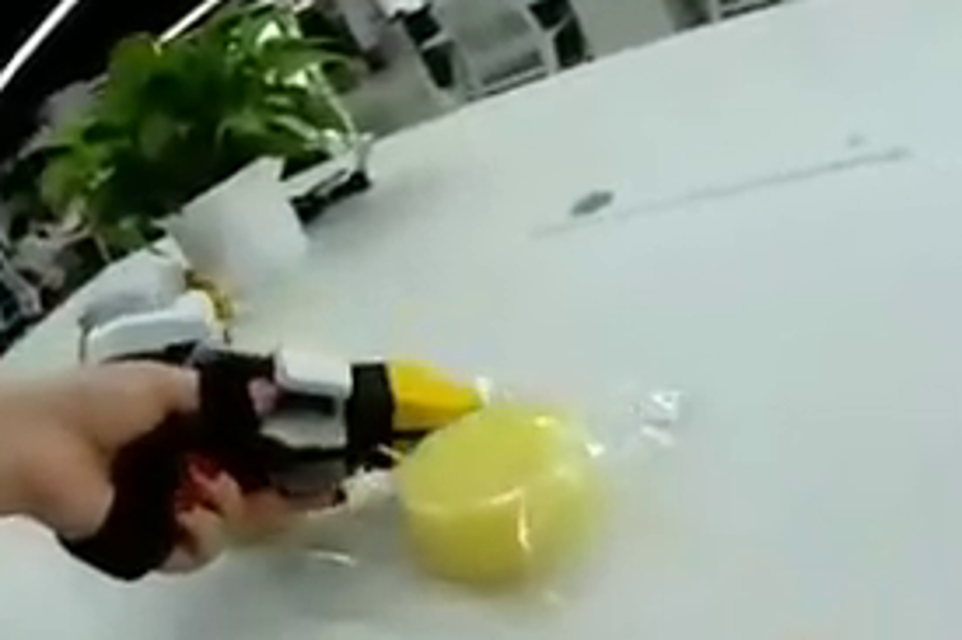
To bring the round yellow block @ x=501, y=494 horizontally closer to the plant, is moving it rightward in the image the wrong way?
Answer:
Yes.
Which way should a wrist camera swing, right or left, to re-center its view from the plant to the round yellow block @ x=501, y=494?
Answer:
Right.
